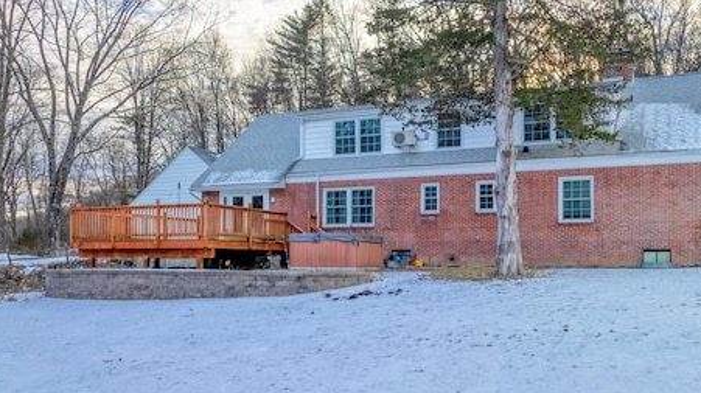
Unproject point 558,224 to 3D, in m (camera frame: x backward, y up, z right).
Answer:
(-15.79, -0.75, 5.54)

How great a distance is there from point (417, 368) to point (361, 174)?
12.4 metres

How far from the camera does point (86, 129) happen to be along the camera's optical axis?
89.7 ft

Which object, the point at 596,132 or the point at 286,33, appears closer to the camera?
the point at 596,132

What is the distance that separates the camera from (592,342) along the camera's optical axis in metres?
6.45

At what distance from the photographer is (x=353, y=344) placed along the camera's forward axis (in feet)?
24.4

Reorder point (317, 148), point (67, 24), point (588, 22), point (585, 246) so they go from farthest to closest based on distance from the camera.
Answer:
point (67, 24)
point (317, 148)
point (585, 246)
point (588, 22)

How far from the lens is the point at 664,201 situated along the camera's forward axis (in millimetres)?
14719

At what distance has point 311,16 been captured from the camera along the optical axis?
36.0m

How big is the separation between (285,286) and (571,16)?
8.47m

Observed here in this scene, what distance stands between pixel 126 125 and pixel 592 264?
86.3 ft

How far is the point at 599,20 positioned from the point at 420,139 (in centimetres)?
663

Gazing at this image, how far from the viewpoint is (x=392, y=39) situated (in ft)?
44.4

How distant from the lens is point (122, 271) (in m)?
14.6

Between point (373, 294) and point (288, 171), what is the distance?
893 cm

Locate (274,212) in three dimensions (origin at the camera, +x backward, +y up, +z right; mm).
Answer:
(-18133, -479, -2293)

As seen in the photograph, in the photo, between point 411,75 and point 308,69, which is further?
point 308,69

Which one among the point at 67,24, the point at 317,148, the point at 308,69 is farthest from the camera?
the point at 308,69

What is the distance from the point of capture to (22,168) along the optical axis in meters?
38.1

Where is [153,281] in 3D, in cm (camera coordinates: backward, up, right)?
(-1429, -204, -470)

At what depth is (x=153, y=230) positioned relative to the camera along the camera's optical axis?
14.9 m

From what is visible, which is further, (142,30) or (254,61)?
(254,61)

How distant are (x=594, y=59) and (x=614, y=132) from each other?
7.21 feet
